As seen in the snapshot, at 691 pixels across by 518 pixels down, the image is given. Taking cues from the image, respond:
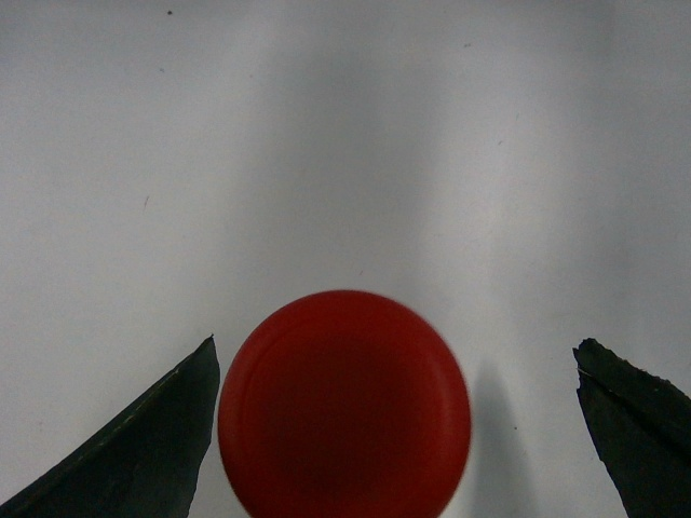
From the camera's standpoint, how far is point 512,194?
153mm

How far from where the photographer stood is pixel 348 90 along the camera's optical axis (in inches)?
6.76

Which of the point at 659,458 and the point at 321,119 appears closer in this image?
the point at 659,458

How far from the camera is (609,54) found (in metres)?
0.170

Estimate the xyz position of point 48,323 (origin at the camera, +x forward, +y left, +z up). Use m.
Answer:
(0.142, 0.101, -0.018)

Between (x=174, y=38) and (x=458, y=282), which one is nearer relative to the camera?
(x=458, y=282)

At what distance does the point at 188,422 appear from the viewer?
8.8 cm

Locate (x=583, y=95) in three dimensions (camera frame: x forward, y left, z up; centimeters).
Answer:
(16.5, -8.7, 6.6)

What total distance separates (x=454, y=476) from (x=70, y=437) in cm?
11.7

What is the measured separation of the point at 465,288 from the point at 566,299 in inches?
1.25

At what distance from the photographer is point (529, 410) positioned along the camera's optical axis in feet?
0.416

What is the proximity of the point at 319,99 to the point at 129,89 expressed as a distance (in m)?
0.078

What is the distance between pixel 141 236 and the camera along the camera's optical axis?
5.99 inches

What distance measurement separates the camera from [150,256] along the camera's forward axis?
0.490ft

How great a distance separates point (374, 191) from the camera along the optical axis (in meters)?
0.155

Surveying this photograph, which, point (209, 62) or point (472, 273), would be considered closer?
point (472, 273)

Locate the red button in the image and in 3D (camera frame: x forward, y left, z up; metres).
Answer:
(342,405), at (0.067, 0.002, -0.021)

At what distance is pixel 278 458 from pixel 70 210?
140 mm
